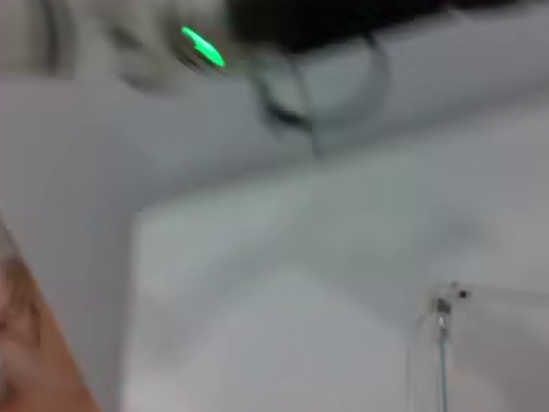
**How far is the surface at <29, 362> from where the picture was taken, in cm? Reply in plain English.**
From the viewpoint of this photo, the surface at <29, 362> is 173.0 cm away.

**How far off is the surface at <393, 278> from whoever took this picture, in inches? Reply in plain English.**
Looking through the camera, the surface at <393, 278> is about 21.0 in away.

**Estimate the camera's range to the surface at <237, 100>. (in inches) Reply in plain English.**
The z-distance from the camera to the surface at <237, 100> is 28.3 in.

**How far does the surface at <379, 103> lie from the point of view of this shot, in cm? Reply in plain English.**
Relative to the camera, the surface at <379, 103> sits at a depth of 73.6 cm.

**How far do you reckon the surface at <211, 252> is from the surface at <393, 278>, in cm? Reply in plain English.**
The Euclidean distance from the surface at <211, 252> to the surface at <393, 278> measures 18.1 cm.

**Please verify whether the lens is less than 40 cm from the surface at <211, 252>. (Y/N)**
N

